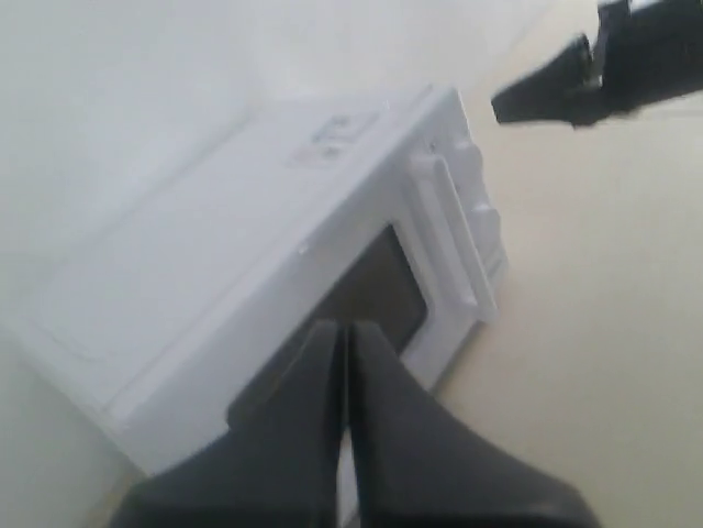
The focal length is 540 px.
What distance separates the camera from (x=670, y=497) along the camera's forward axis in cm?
41.2

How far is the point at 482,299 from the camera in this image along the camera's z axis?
55.2 cm

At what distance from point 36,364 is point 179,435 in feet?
0.635

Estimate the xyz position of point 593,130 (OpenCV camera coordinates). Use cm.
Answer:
(38.2, -17.1, 85.2)

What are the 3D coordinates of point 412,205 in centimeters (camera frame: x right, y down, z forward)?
(5.6, -3.0, 47.7)

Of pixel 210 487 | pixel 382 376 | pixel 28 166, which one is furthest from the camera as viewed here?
pixel 28 166

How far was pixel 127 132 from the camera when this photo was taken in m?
0.622

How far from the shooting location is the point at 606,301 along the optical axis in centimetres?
58.1

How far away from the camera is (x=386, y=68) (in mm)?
908

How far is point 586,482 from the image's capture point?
1.464ft

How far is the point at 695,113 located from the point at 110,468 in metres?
0.908

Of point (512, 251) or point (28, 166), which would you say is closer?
point (28, 166)

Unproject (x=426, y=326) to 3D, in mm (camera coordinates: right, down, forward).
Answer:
(76, 85, 530)

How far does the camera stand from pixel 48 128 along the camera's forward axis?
1.860 ft

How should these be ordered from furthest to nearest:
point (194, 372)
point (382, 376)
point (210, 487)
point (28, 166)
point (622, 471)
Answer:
point (28, 166), point (622, 471), point (194, 372), point (382, 376), point (210, 487)

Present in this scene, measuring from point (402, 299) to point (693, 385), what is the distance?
0.853ft

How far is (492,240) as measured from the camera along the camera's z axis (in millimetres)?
595

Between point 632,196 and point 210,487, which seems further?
point 632,196

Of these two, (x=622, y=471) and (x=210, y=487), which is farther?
(x=622, y=471)

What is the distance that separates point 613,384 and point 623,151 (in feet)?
1.335

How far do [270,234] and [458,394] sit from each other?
0.269 metres

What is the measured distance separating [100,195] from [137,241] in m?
0.102

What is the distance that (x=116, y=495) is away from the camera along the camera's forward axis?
65.0cm
